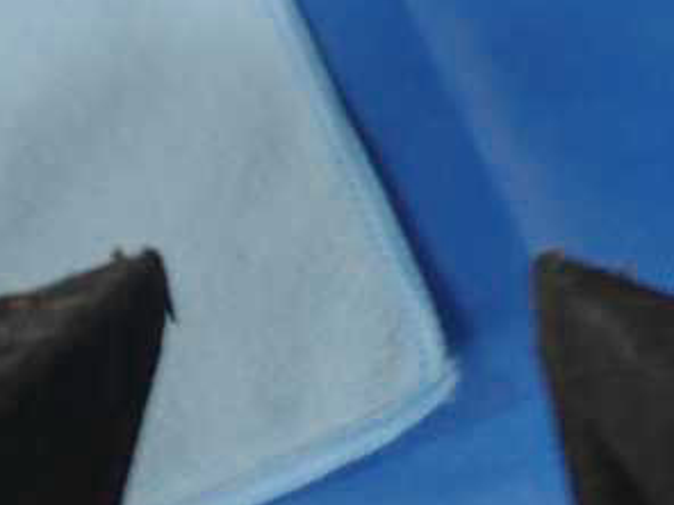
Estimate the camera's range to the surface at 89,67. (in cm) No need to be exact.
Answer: 29 centimeters
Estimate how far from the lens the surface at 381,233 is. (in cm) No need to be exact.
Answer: 28 centimeters
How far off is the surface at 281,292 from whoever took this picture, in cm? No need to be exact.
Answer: 28 centimeters
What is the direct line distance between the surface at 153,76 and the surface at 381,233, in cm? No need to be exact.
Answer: 5 centimeters
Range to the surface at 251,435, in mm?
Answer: 269 millimeters
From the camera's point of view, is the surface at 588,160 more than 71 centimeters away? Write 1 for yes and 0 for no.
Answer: 0
